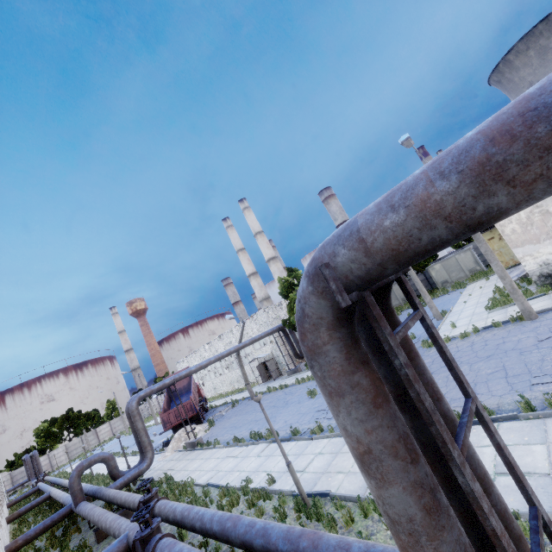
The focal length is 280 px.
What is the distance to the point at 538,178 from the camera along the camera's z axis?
1460mm

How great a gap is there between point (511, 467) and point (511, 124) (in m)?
3.21

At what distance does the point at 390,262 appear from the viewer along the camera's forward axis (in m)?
2.05

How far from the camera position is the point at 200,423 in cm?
2719

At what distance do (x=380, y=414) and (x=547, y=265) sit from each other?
768 inches

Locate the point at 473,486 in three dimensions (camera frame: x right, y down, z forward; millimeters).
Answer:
(1513, 1613, 2119)

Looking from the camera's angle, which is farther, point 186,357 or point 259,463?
point 186,357

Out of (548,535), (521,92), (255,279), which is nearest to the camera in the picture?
(548,535)

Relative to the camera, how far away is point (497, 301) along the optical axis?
17859 mm

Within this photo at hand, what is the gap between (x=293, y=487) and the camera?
30.2 ft

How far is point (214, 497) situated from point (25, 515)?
1072 inches

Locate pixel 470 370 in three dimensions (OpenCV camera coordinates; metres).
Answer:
(7.83, 3.80, 11.11)

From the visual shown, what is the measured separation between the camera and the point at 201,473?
14695 mm

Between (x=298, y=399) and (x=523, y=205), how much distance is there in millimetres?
19726

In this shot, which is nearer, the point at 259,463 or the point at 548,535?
the point at 548,535

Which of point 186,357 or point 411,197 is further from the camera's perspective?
point 186,357

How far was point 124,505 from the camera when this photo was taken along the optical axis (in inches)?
481

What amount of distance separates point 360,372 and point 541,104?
211 cm

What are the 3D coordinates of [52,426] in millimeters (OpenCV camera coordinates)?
(-49290, 33145, 60781)

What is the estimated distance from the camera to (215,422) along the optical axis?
83.9 feet

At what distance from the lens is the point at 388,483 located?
2.31 m

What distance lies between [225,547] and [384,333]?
31.5 feet

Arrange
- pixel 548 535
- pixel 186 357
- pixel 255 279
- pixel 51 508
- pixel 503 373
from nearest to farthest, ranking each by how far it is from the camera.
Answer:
pixel 548 535 < pixel 503 373 < pixel 51 508 < pixel 186 357 < pixel 255 279
